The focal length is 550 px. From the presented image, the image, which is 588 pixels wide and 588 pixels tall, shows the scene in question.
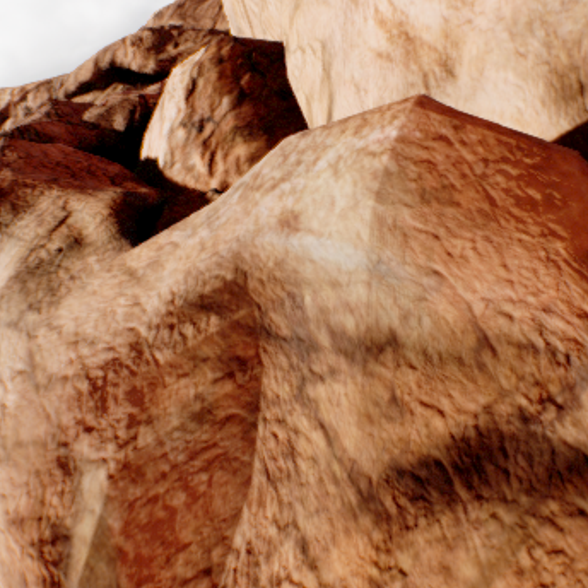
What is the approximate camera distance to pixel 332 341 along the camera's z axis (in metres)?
3.94

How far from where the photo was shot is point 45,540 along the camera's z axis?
486cm

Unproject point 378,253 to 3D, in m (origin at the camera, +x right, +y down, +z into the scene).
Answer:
(0.56, -0.28, 3.51)

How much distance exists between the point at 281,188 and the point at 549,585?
119 inches

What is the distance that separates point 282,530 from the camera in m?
4.33

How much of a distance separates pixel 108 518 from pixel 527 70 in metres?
4.99

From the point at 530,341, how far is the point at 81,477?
3.69m

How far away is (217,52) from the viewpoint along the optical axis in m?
8.57

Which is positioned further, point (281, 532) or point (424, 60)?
point (424, 60)

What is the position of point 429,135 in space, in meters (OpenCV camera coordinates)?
(0.91, -1.06, 3.45)

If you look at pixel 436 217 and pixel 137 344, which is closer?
pixel 436 217

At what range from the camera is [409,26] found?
5144 mm

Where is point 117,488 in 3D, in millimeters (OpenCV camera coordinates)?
(-1362, 1475, 4730)

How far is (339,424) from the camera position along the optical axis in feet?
13.0

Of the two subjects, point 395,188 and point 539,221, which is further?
point 395,188

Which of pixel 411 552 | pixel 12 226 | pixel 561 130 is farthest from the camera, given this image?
pixel 12 226

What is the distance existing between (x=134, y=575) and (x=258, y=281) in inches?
95.4

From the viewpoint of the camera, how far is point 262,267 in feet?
13.5

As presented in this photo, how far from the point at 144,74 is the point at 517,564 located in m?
33.6

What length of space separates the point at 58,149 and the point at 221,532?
782cm

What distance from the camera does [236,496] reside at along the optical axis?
15.2ft

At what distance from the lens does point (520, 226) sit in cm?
315

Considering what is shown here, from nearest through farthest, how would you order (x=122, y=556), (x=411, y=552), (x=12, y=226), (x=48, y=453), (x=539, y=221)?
1. (x=539, y=221)
2. (x=411, y=552)
3. (x=122, y=556)
4. (x=48, y=453)
5. (x=12, y=226)
